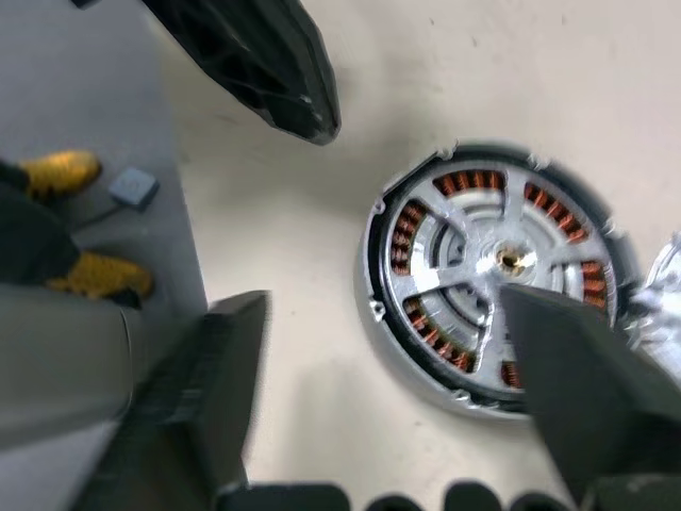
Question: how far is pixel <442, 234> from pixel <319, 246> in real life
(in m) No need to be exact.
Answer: roughly 0.05 meters

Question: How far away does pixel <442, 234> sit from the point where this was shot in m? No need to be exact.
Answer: roughly 0.14 meters

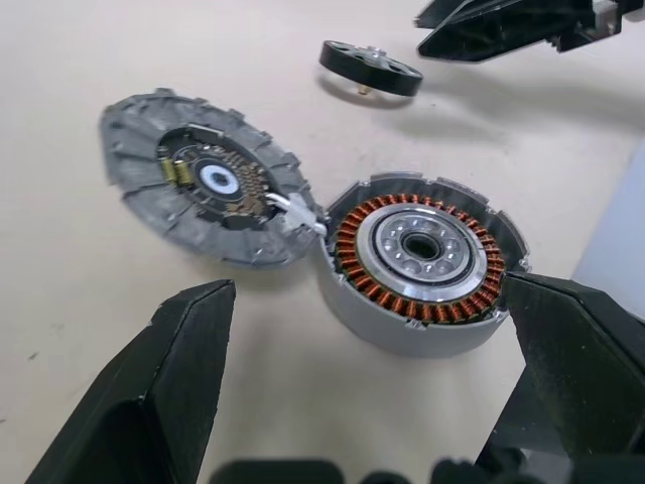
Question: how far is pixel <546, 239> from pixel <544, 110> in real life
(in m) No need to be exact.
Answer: roughly 0.16 meters

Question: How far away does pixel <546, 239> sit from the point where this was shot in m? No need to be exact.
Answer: roughly 0.22 meters

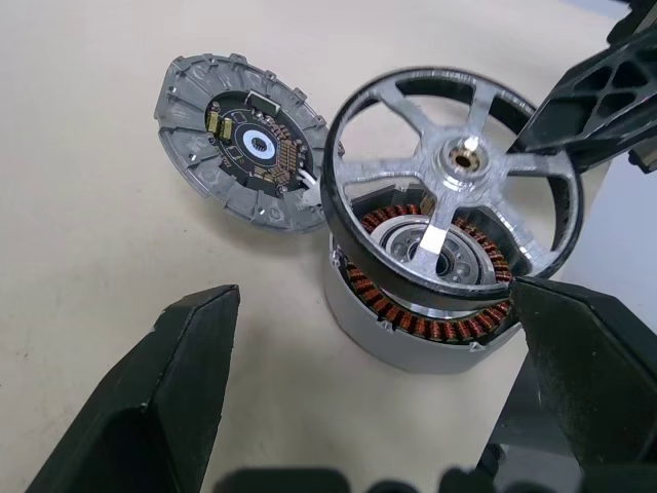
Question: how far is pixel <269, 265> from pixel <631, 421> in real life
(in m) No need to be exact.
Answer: roughly 0.14 meters

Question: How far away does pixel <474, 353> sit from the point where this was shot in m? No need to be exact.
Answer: roughly 0.15 meters

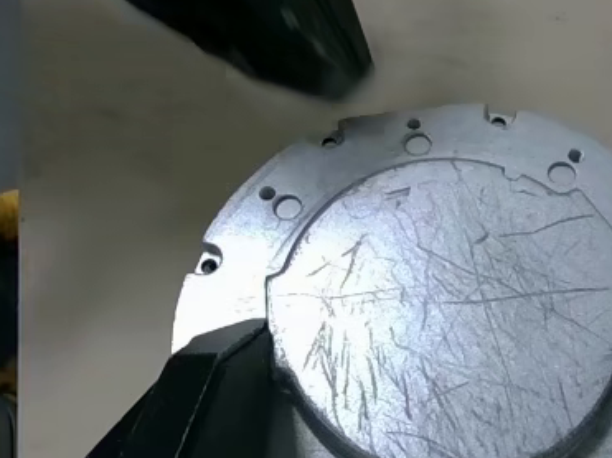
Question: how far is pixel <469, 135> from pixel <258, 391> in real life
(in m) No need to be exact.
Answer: roughly 0.06 meters

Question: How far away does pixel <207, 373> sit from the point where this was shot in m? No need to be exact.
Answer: roughly 0.08 meters

